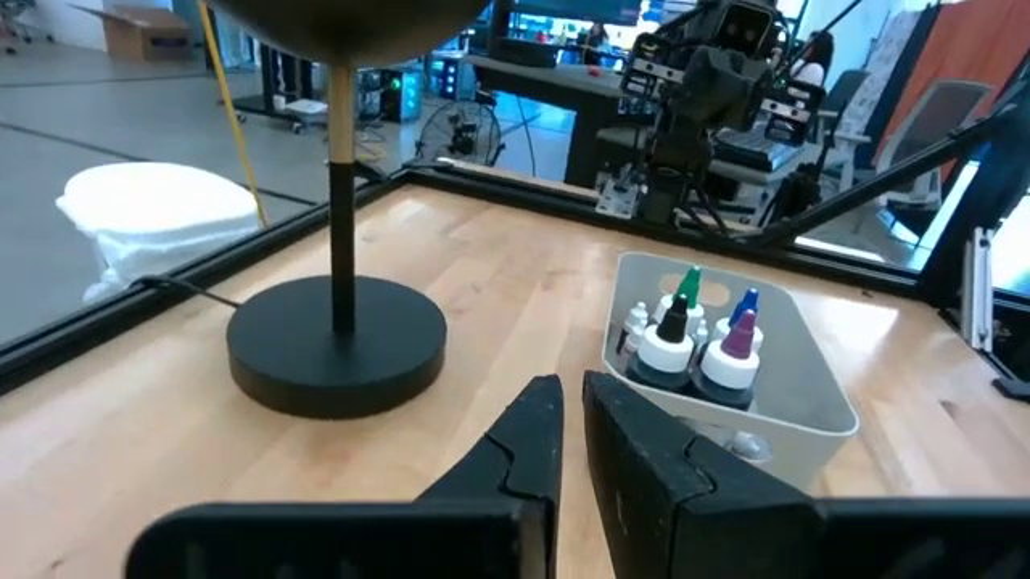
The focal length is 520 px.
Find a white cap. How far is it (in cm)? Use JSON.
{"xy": [667, 356], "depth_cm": 27.5}
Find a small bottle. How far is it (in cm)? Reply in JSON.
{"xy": [720, 385], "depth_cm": 27.8}
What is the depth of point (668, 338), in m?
0.278
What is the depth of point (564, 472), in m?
0.320
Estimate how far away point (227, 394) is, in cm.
33.5
